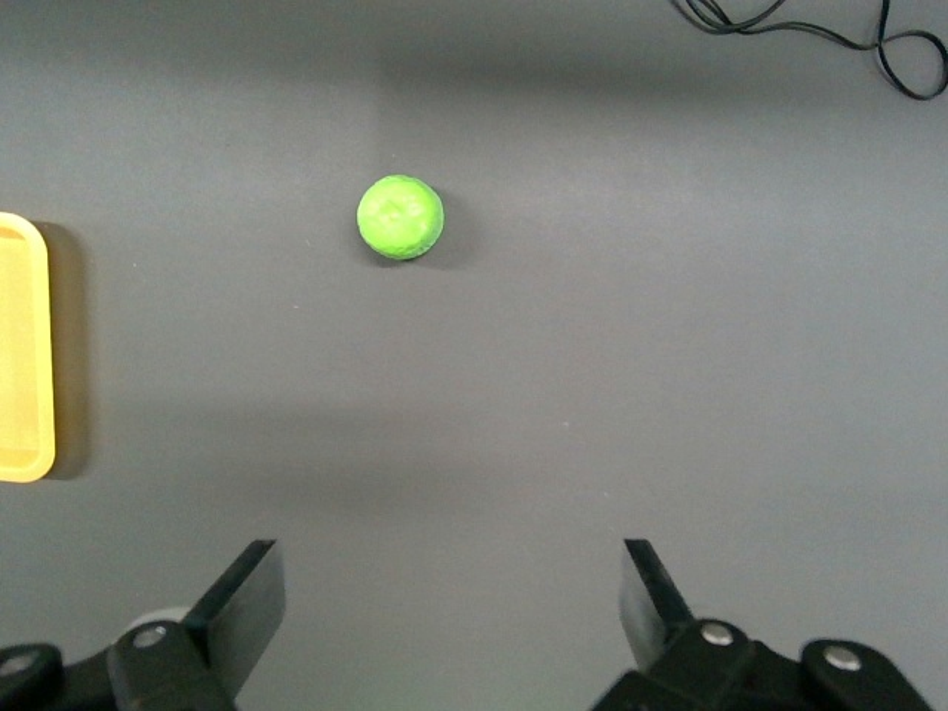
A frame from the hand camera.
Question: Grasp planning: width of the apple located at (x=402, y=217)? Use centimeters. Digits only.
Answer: 7.3

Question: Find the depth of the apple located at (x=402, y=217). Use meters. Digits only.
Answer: 0.476

